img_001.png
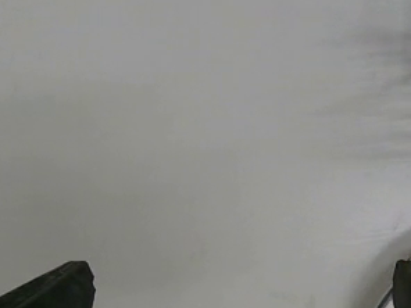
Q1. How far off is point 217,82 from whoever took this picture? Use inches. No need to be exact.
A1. 14

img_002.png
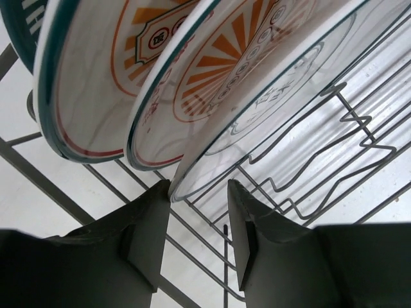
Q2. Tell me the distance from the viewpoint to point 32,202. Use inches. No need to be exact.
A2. 11

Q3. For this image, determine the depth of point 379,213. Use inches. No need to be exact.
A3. 11

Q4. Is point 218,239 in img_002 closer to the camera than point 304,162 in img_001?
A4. yes

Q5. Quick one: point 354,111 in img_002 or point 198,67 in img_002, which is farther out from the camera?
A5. point 354,111 in img_002

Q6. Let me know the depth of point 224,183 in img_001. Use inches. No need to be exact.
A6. 15

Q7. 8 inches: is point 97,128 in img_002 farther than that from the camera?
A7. no

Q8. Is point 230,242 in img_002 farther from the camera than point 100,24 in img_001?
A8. no

